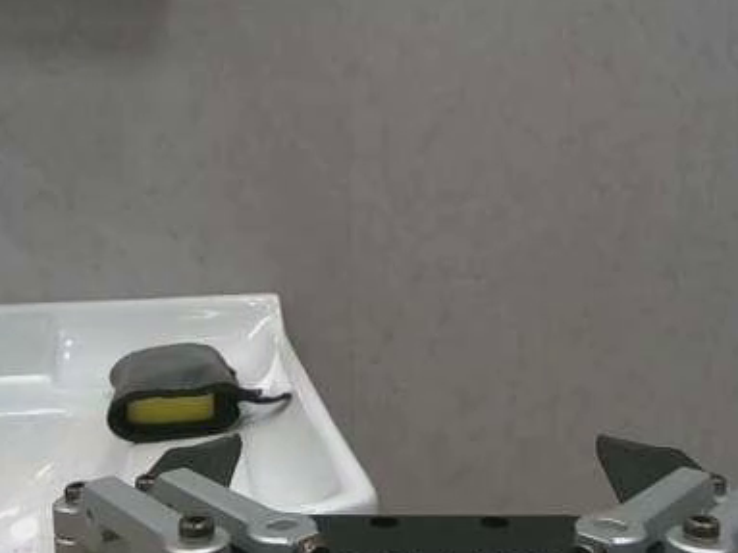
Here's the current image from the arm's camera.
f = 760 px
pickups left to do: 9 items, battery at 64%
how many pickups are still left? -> 9 items
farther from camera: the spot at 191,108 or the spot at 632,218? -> spot at 632,218
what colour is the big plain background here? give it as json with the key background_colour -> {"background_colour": "grey"}
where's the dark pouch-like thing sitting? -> it's sitting in the shiny white basin or tray on the left.
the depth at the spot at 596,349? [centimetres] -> 91.5
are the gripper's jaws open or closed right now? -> the jaws are open, with a wide gap between them.
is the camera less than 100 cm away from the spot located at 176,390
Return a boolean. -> True
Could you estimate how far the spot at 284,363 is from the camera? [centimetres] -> 66.7
